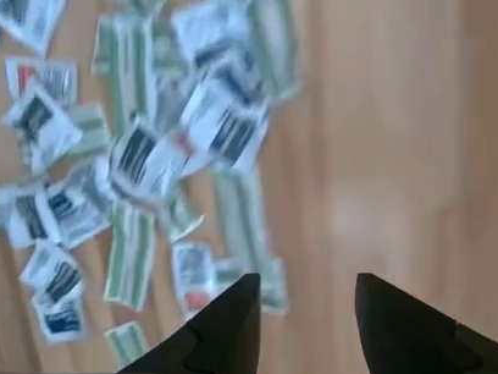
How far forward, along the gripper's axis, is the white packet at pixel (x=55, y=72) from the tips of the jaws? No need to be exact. 21cm.
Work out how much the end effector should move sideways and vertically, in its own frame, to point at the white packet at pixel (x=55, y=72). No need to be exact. 17cm left, 6cm up.
